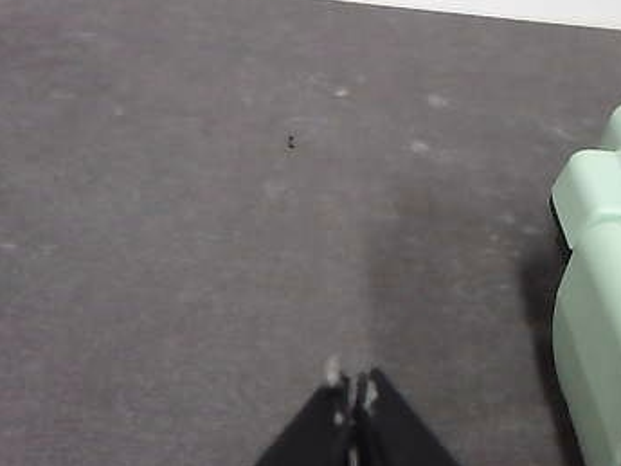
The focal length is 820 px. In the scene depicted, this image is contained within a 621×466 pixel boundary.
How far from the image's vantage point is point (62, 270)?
0.347 meters

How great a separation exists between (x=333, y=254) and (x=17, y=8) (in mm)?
366

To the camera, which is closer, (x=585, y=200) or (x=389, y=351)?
(x=585, y=200)

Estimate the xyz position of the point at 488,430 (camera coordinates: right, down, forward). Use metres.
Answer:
(0.063, 0.070, 0.288)

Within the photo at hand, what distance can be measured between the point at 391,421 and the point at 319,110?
0.409 m

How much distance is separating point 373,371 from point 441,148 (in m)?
0.201

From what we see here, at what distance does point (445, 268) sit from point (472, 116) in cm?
17.5

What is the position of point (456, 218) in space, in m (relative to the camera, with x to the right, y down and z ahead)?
(0.073, -0.007, 0.408)

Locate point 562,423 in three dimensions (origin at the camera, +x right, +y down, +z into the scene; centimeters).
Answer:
(9.1, 6.9, 29.4)

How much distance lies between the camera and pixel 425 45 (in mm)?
615

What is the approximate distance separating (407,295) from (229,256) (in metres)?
0.081

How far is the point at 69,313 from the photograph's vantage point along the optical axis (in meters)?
0.324

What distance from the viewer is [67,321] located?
1.054 feet

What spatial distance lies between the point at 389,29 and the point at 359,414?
1.855ft

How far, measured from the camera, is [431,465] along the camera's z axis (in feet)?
0.299

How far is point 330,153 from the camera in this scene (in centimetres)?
45.5

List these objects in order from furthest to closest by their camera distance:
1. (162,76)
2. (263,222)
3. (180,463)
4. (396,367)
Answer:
(162,76) > (263,222) > (396,367) > (180,463)

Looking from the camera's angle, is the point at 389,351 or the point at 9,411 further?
the point at 389,351

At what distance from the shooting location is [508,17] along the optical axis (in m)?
0.691

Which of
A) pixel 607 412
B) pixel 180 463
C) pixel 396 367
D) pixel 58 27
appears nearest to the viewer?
pixel 607 412

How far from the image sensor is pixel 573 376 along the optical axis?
10.98 inches

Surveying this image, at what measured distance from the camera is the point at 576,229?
28.5cm

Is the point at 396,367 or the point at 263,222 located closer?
the point at 396,367
